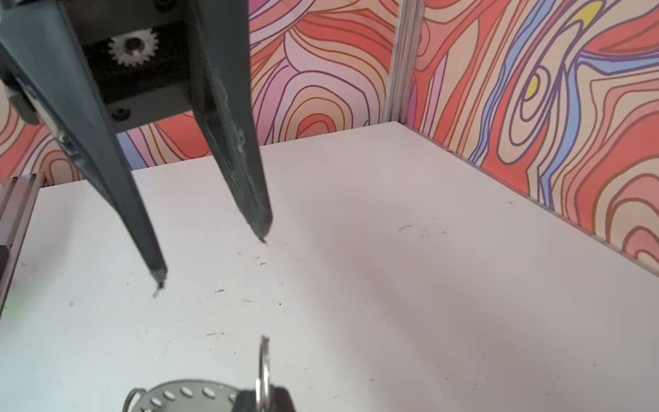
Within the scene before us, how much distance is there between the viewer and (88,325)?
35.8 centimetres

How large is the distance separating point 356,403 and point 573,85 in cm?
50.4

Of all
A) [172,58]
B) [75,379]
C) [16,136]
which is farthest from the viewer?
[16,136]

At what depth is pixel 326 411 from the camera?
12.82 inches

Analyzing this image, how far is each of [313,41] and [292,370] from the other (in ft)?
1.906

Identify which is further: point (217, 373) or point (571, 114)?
point (571, 114)

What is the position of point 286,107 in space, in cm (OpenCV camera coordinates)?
(-9.5, -18.9, 76.8)

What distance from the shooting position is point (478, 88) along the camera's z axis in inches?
28.24

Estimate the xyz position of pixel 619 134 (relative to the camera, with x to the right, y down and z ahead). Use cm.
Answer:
(35.1, -8.6, 55.5)

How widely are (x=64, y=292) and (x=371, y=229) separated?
387mm

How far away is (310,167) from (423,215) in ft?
0.669

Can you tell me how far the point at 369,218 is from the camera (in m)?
0.558

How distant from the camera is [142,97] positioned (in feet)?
0.470

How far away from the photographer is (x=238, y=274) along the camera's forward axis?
44.2 centimetres

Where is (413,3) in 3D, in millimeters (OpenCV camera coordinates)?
(154, -371, 776)

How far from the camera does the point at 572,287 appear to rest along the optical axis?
48.4 cm

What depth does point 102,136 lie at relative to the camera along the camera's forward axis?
0.095m

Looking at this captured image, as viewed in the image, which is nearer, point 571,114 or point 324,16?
point 571,114

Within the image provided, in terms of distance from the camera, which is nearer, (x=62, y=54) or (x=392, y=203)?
(x=62, y=54)

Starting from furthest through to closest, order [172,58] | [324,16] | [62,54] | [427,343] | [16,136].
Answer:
[324,16] → [16,136] → [427,343] → [172,58] → [62,54]

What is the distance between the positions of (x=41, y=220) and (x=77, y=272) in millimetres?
149

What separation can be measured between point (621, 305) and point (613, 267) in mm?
67

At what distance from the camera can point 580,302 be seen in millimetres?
465
